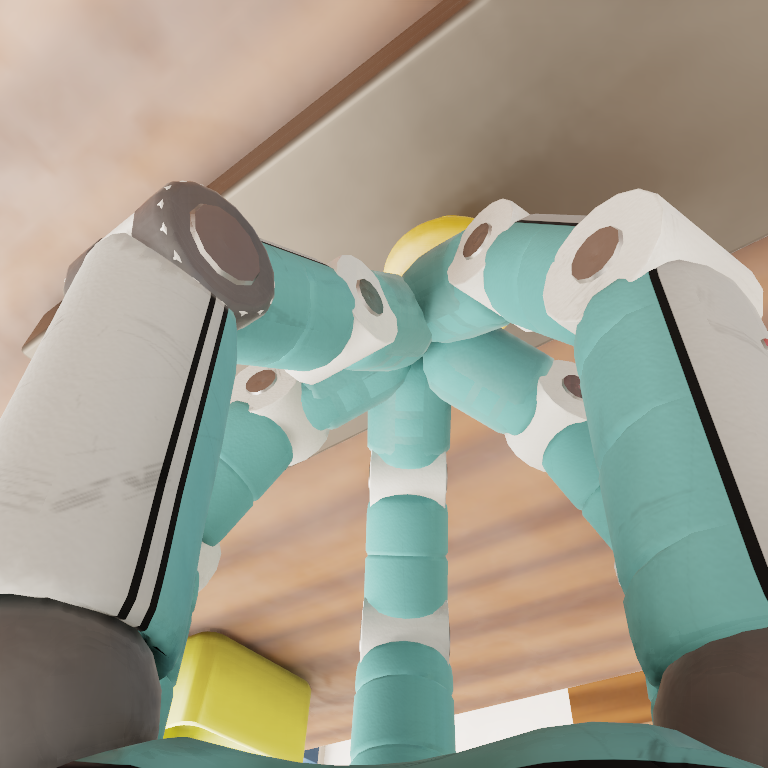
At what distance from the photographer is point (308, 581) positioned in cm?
33.0

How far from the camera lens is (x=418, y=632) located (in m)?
0.133

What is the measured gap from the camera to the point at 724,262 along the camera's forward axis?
7.3 centimetres

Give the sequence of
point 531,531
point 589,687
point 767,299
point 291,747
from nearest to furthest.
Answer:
point 767,299
point 531,531
point 291,747
point 589,687

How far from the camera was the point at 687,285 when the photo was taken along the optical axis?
0.213 feet

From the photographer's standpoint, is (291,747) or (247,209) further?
(291,747)

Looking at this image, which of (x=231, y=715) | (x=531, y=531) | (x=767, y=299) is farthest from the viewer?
(x=231, y=715)

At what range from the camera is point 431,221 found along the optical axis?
0.498 feet

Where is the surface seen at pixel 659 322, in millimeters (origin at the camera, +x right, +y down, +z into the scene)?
(26, -6, 63)

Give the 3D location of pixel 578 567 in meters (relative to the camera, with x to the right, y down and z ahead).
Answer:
(0.091, 0.086, 0.312)

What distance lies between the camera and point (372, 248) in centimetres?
17.6

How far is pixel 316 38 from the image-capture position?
160mm

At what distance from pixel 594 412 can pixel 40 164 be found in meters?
0.179

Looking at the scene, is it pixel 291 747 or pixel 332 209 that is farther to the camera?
pixel 291 747

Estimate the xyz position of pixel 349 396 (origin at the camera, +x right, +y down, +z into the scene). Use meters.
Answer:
(-0.007, 0.002, 0.131)

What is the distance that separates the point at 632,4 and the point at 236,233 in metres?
0.106

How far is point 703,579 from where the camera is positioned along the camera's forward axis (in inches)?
1.82

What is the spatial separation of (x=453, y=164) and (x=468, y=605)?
0.807 feet

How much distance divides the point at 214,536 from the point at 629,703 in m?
1.115

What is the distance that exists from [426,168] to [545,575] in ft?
0.731

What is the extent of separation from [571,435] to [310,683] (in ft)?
1.143

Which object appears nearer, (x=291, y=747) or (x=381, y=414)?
(x=381, y=414)

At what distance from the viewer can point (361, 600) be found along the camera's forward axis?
0.341m
